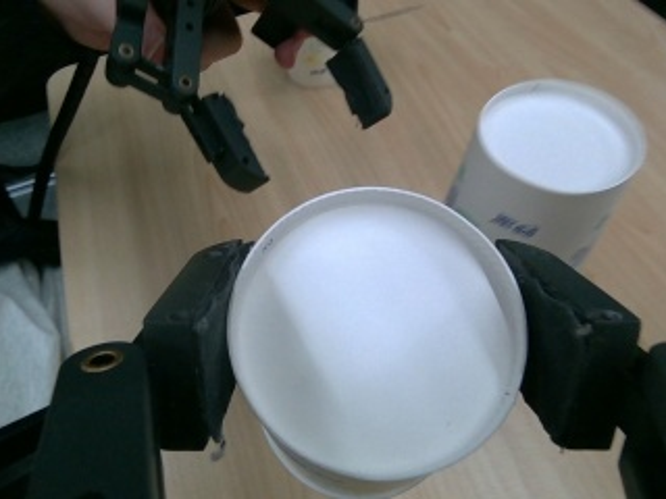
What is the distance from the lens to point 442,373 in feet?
0.261

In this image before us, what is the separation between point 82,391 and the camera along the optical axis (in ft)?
0.199

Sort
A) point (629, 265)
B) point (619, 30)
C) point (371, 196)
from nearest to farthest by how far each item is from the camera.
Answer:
point (371, 196) < point (629, 265) < point (619, 30)

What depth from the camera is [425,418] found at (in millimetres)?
76

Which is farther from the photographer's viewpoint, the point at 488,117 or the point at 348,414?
the point at 488,117

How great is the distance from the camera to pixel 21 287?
0.338m

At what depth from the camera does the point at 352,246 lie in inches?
3.49

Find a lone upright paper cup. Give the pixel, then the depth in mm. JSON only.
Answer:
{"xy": [313, 63], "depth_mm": 401}

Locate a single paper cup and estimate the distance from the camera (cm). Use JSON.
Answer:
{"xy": [375, 333], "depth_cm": 8.3}

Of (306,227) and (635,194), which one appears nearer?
(306,227)

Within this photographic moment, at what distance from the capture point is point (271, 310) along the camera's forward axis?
0.084 metres

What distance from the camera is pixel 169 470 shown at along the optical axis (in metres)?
0.267

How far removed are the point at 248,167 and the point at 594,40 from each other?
0.429 meters

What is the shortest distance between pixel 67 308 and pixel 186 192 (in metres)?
0.125

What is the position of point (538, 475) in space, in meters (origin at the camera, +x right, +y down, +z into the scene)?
(0.116, 0.128, 0.255)

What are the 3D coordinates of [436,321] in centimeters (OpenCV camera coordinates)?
(1.9, 1.3, 8.3)

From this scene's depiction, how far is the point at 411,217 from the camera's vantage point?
0.296ft

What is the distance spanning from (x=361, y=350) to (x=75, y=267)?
0.332 meters

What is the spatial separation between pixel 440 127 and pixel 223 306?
0.356m
